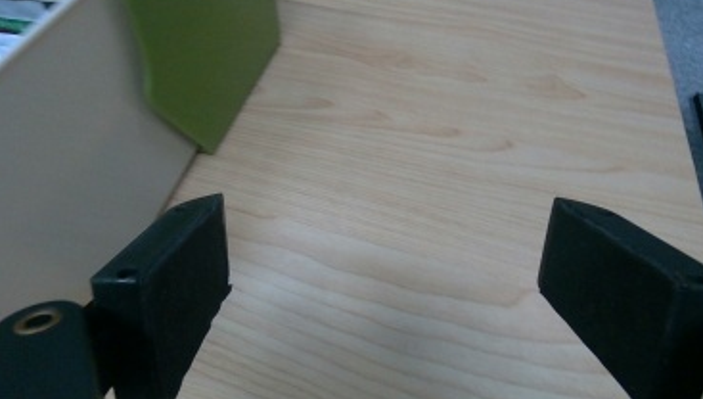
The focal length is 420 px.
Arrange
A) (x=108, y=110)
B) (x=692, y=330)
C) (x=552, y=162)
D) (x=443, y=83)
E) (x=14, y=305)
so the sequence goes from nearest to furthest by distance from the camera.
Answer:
1. (x=692, y=330)
2. (x=14, y=305)
3. (x=108, y=110)
4. (x=552, y=162)
5. (x=443, y=83)

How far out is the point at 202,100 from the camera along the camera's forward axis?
0.713 feet

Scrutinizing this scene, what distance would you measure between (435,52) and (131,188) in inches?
9.07

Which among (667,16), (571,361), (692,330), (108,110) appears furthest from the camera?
(667,16)

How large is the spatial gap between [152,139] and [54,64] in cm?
6.5

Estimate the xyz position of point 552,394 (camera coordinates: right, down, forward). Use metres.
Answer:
(0.085, 0.083, 0.177)

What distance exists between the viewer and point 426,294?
0.200 m

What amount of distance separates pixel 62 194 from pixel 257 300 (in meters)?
0.092

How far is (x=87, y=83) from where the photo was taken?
149mm

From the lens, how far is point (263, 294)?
197 millimetres

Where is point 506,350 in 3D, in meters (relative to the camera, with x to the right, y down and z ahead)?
(0.069, 0.067, 0.186)

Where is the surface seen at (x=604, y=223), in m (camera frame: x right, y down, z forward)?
(0.051, 0.005, 0.084)

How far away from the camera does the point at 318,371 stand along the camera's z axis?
0.584ft

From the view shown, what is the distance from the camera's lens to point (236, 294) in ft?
0.644

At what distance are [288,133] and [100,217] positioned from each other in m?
0.120

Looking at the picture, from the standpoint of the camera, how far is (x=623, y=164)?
253mm

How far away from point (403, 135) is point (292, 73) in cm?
9.4

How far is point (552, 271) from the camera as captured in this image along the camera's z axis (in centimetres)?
9.7

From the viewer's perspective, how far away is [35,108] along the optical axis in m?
0.131

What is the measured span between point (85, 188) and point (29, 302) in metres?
0.045

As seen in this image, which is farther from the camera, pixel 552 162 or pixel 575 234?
pixel 552 162

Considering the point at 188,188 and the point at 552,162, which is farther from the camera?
the point at 552,162

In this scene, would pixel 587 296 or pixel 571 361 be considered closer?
pixel 587 296
